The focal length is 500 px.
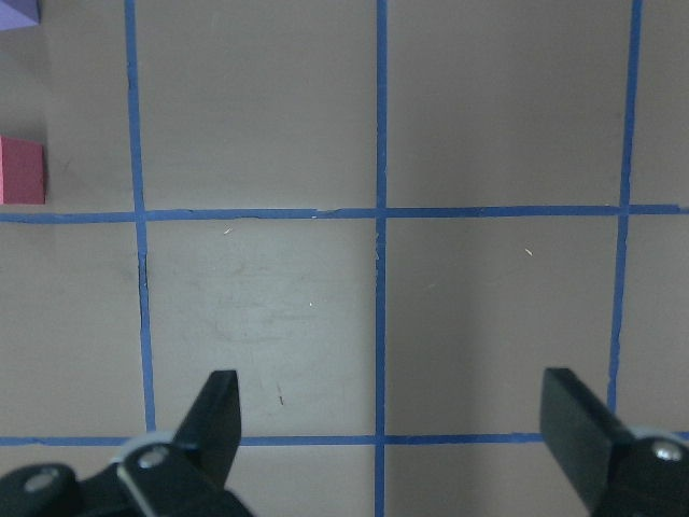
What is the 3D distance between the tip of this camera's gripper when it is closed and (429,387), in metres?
0.38

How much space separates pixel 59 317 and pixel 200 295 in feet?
0.49

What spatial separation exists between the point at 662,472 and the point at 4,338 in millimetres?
600

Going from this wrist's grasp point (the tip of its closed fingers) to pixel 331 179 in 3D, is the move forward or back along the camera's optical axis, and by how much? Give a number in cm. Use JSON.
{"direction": "forward", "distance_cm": 33.9}

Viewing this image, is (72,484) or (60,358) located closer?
(72,484)

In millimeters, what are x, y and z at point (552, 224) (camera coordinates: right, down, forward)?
(199, -32, 501)

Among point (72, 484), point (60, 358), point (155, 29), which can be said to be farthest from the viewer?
point (60, 358)

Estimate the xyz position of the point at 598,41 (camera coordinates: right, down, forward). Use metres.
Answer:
(0.234, -0.206, 0.480)

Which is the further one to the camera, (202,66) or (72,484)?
(202,66)

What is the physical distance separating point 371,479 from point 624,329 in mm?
307

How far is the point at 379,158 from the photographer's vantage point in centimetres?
49.5

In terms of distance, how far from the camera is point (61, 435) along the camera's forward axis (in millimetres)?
532

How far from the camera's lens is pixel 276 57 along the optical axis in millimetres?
484

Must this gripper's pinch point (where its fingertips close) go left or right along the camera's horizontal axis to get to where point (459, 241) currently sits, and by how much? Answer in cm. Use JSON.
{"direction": "right", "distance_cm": 9.5}

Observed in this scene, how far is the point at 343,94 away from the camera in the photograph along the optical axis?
1.600ft

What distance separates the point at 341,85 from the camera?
48.7cm

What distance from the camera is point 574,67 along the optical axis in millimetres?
483

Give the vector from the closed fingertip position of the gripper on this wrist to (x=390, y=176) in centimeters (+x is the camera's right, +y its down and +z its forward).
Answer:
(2.5, -11.9, 33.8)

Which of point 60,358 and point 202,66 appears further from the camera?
point 60,358

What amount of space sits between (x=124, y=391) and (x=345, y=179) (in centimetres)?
31.9

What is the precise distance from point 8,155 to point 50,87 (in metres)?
0.09

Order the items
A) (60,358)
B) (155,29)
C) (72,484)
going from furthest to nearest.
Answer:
1. (60,358)
2. (155,29)
3. (72,484)

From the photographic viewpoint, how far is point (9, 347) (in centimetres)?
52.0

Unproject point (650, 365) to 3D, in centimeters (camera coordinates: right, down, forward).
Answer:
(30.8, 11.3, 51.9)

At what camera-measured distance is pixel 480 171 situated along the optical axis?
496 millimetres

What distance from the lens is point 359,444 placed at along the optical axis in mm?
531

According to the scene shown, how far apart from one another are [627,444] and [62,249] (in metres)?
0.54
